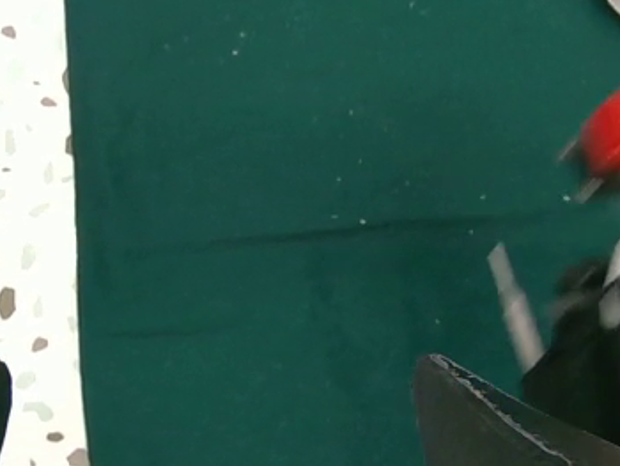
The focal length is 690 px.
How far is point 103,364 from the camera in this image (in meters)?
0.418

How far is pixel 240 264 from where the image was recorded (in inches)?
16.96

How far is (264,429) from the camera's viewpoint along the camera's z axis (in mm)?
418

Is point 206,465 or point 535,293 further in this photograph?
point 535,293

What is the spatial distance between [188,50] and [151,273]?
5.80 inches

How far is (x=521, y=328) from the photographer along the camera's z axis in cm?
43.5

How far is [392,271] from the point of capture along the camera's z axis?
1.431 feet

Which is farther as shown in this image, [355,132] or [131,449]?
[355,132]

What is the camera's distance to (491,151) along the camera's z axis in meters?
0.451

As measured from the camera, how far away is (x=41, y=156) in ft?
1.426

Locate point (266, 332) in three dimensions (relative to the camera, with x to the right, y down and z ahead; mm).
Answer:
(-28, 61, 426)

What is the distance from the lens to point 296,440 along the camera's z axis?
41.8cm

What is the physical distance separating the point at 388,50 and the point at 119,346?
25.6cm

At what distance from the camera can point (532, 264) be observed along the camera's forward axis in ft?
1.451

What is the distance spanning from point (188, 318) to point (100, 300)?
0.057 meters

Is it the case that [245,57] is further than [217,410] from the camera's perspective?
Yes

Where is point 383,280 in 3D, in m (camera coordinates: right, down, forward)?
(0.045, 0.030, 0.435)

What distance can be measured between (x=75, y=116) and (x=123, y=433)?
204mm

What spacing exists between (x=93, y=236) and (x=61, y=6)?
157 mm

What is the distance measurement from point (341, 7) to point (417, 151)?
4.22 inches

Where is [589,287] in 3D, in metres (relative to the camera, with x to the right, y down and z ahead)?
(0.106, 0.021, 0.272)
